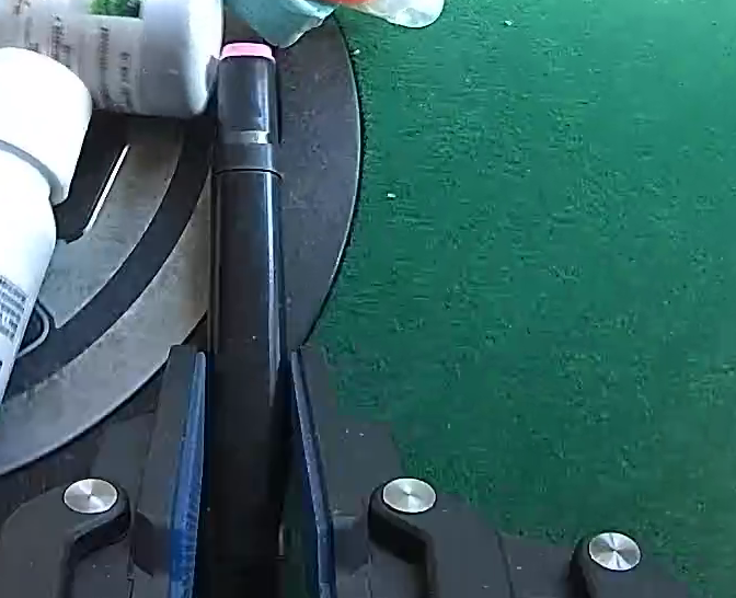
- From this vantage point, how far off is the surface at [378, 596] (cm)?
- It's 7.4 cm away.
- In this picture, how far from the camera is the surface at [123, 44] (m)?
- About 0.120 m from the camera.
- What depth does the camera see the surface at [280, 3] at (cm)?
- Roughly 14.6 cm.
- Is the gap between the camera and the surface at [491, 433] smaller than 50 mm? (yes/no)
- No.
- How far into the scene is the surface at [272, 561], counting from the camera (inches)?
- Approximately 4.1 in.
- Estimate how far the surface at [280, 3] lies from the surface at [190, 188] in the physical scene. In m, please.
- Around 0.049 m, point to point.
